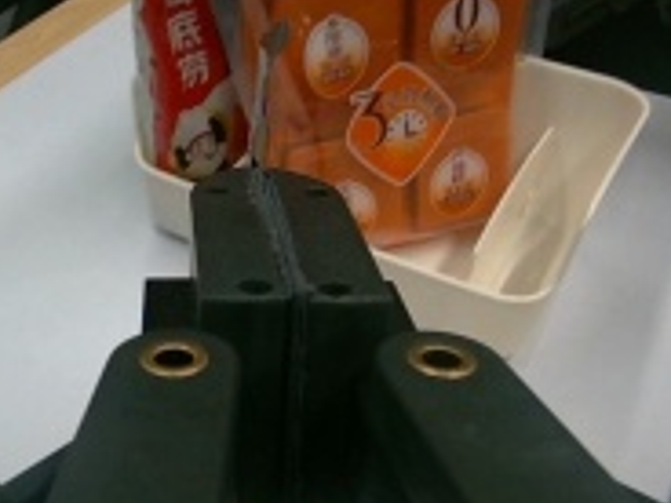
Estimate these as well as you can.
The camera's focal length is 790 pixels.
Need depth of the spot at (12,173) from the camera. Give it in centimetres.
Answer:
Depth: 48 centimetres.
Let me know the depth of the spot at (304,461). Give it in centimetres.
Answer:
Looks like 9 centimetres.
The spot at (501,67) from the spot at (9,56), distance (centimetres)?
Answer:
I'd say 40 centimetres.
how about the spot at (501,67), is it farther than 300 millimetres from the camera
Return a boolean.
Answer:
True
